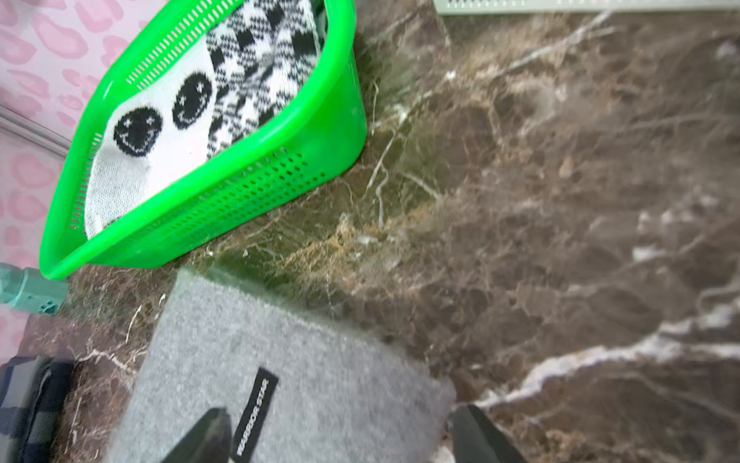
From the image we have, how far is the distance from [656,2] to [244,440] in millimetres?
333

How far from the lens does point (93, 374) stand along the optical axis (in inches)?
13.88

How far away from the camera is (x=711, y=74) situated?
18.3 centimetres

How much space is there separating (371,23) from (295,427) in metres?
0.330

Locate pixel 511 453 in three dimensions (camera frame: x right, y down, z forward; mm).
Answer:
(33, 49, 79)

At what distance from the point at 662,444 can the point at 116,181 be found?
0.444 metres

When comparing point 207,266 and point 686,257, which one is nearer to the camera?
point 686,257

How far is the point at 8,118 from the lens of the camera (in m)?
0.572

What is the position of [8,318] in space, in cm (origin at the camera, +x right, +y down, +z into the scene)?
(-65.8, 14.7, 51.3)

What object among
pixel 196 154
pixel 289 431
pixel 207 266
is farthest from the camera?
pixel 207 266

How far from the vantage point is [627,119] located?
0.192m

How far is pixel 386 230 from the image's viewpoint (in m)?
0.236

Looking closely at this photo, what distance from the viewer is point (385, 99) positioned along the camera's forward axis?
280mm

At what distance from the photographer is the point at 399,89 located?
276mm

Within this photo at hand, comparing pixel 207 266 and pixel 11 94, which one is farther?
pixel 11 94

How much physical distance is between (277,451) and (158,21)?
420 mm

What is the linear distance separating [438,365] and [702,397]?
106 millimetres

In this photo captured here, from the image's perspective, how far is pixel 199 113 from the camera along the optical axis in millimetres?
321

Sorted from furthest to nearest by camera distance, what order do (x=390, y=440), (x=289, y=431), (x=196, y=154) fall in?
(x=196, y=154) → (x=289, y=431) → (x=390, y=440)

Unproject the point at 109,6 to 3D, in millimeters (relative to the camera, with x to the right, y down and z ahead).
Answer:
(-403, -323, 467)

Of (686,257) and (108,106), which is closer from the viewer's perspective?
(686,257)

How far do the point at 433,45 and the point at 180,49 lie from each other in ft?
0.961

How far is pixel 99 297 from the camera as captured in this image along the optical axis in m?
0.407
